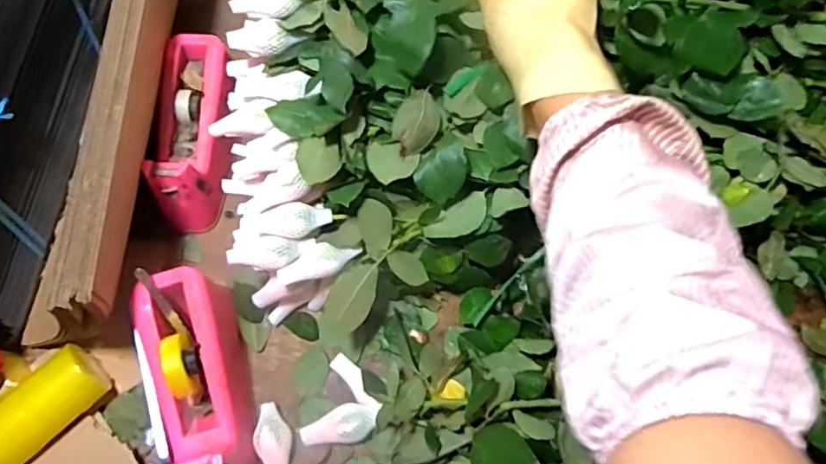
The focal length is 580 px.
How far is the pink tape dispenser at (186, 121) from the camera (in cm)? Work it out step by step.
Opposite edges: (216, 36), (175, 230)
Physical size ≈ 22.8 cm
Size in the image = √((216 - 175)² + (230 - 36)²) = 198 px
Distance = focal length · physical size / size in the image = 580 · 22.8 / 198 = 66.8 cm
